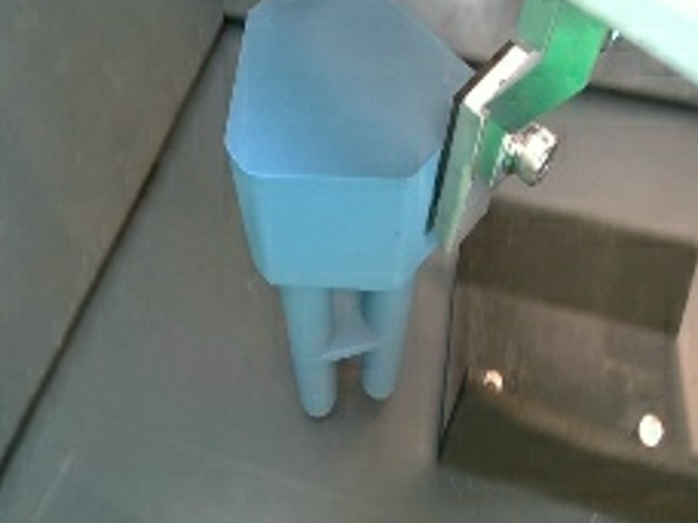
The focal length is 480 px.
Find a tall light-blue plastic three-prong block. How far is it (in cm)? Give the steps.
Position in the image: (341, 102)
Edge pixels: (233, 168), (425, 207)
Size in the image = sqrt((425 - 233)^2 + (207 - 168)^2) = 196 px
Physical size ≈ 5.9 cm
Depth = focal length * physical size / size in the image = 480 * 5.9 / 196 = 14.4 cm
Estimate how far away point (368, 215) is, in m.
0.148
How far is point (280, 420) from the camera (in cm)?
24.8
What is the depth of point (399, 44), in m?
0.163
